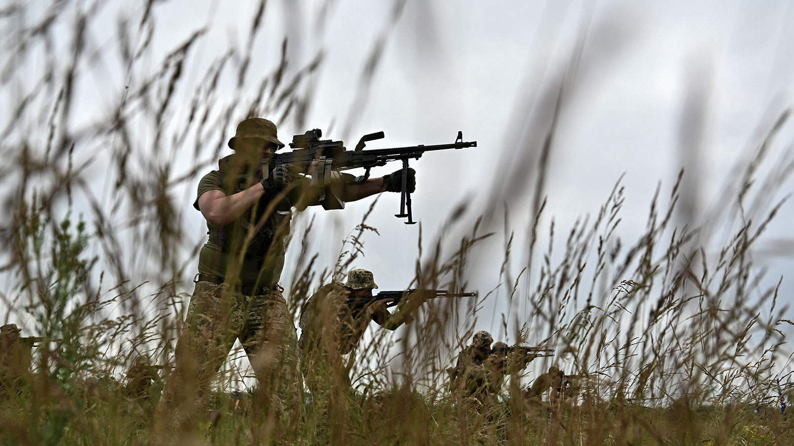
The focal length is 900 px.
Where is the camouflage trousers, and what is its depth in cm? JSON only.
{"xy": [224, 330], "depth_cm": 399.9}
